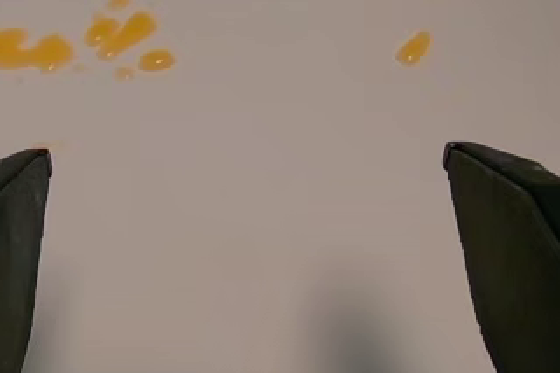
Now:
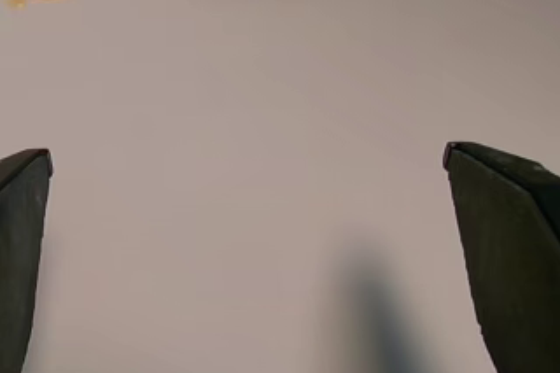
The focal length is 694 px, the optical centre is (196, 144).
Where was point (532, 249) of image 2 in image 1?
on the gripper
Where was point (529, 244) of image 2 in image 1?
on the gripper
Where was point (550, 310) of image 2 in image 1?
on the gripper
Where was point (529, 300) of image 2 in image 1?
on the gripper
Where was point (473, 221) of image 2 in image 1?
on the gripper
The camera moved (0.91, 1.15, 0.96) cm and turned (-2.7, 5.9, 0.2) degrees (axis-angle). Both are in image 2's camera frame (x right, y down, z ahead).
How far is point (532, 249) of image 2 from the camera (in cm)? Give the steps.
Match in image 1: it moves with the camera, so can't triangulate
Depth by eye ≈ 9.5 cm
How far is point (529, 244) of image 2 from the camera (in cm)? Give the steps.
Match in image 1: it moves with the camera, so can't triangulate
Depth by eye ≈ 9.6 cm
